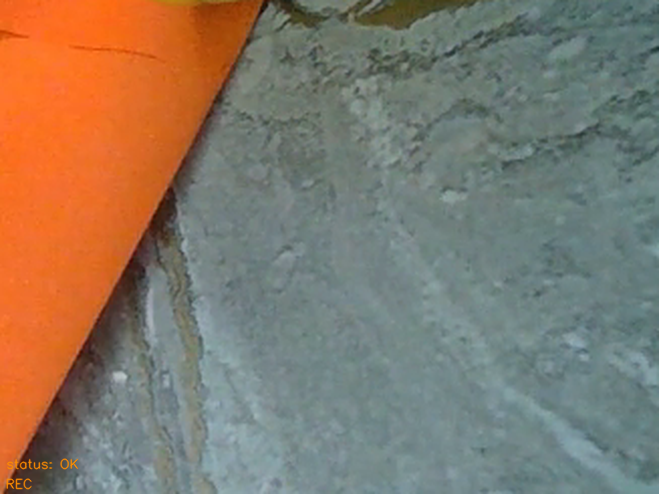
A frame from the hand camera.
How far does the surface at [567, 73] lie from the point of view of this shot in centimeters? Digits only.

6.9

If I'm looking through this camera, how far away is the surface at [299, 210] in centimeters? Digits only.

7.8

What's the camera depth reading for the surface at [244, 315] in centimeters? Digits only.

7.7

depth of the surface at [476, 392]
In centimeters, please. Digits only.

6.5

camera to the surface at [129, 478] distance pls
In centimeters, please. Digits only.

7.8

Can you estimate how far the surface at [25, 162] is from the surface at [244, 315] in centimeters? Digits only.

3.8

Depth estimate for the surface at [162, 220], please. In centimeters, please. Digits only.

8.6

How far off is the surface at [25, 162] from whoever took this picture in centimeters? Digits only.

9.5

